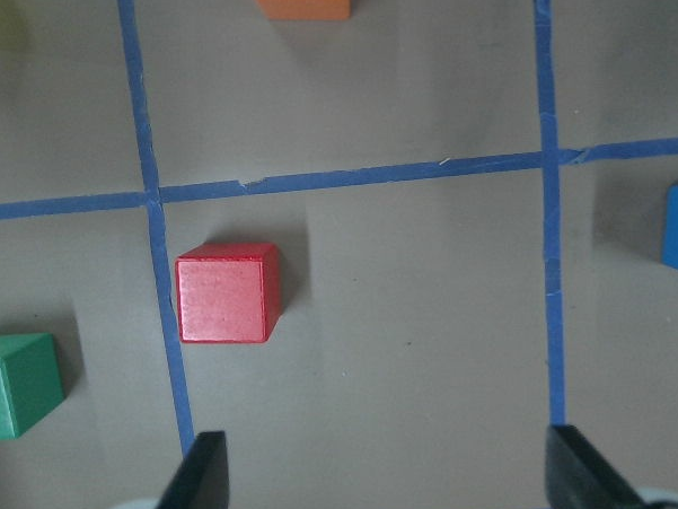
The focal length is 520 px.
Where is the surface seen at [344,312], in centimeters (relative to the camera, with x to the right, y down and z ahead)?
(0.4, 3.7, 33.6)

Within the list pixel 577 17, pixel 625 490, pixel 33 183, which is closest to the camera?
pixel 625 490

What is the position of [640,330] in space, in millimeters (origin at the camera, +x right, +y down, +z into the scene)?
(192, 48, 329)

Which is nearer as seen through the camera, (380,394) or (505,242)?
(505,242)

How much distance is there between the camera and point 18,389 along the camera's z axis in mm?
309

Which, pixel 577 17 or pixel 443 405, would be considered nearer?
pixel 577 17

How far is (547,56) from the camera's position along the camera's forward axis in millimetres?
302

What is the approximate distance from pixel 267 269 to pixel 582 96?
212 millimetres

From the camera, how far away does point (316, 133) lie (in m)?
0.316

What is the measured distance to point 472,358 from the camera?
33.7cm

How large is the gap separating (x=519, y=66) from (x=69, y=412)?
365 millimetres

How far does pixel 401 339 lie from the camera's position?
1.106 ft

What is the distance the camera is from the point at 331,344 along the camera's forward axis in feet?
1.116

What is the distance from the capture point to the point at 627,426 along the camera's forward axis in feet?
1.119

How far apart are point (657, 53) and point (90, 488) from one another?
1.506 feet

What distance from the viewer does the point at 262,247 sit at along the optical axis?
312 mm

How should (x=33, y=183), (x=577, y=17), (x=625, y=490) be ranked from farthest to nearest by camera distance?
1. (x=33, y=183)
2. (x=577, y=17)
3. (x=625, y=490)

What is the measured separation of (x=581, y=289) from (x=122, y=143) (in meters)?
0.300

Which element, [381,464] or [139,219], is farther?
[381,464]

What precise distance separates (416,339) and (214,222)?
0.487 feet

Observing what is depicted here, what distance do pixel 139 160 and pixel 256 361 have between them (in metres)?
0.147

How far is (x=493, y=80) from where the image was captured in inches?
12.05

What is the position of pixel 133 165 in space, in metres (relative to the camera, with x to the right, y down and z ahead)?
(-0.127, -0.055, 0.324)
